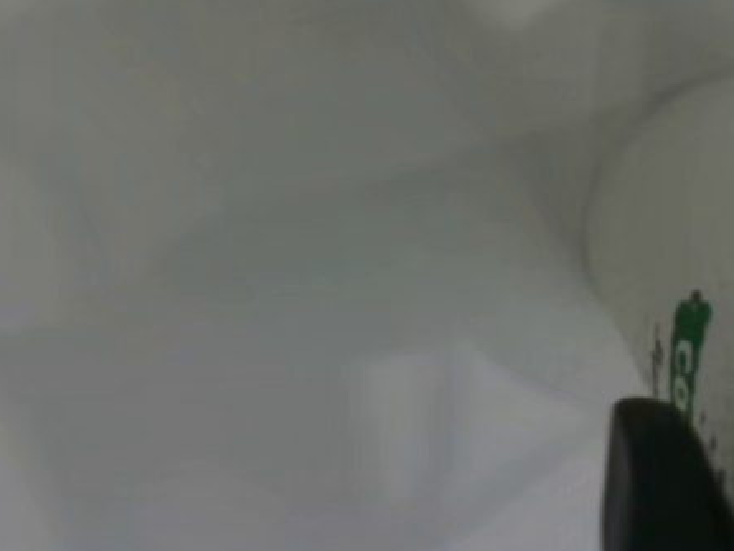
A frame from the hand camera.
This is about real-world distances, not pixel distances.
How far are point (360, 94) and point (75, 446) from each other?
94 mm
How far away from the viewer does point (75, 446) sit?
214 mm
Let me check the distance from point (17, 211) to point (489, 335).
98 mm
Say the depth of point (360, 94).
192 mm
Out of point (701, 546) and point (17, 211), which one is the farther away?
point (17, 211)
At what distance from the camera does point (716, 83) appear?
196 mm
